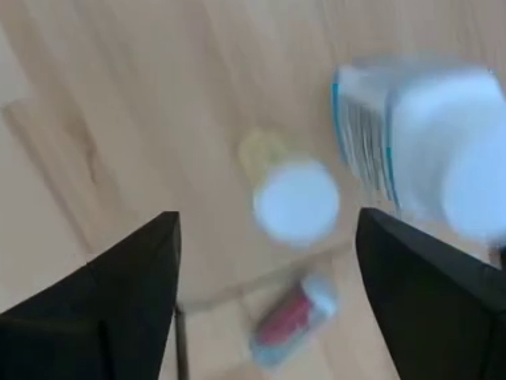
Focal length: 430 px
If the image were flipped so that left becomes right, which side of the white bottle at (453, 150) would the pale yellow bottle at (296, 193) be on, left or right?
Right
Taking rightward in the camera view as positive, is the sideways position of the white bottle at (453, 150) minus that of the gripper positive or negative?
Positive
